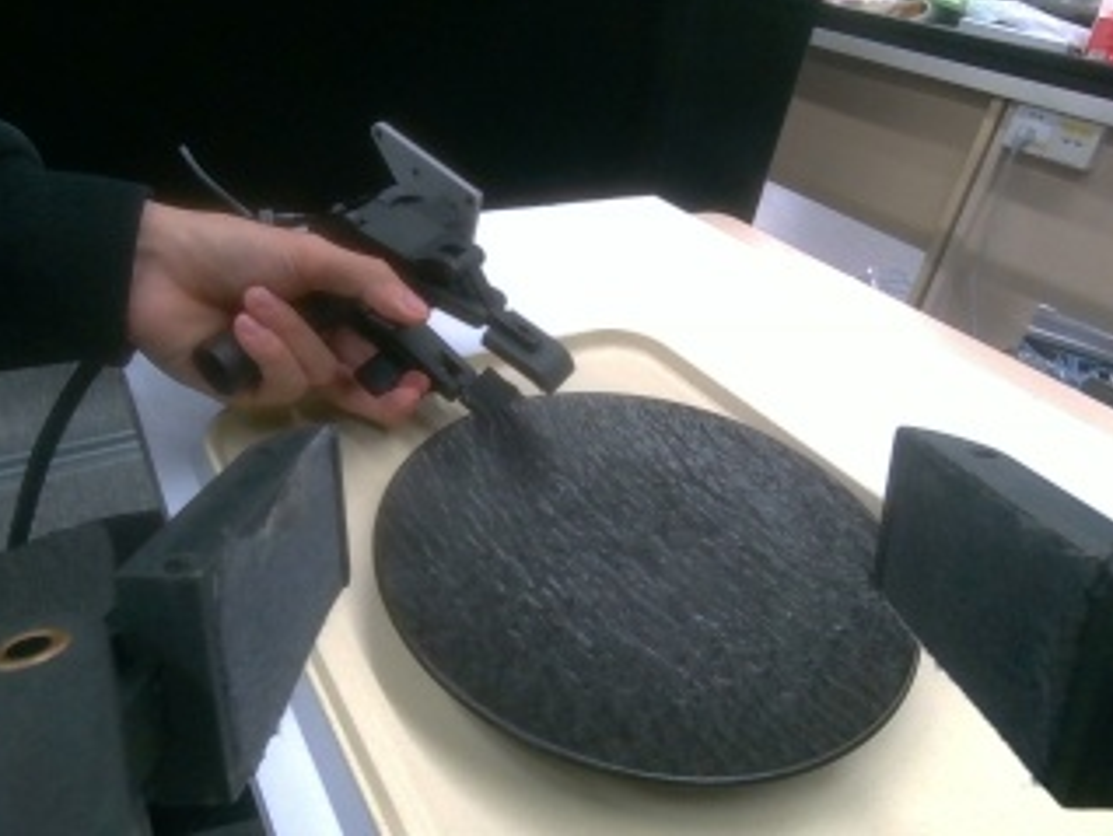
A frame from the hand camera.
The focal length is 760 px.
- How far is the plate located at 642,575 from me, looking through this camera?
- I'd say 29.2 cm.
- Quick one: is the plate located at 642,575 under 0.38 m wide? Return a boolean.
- true
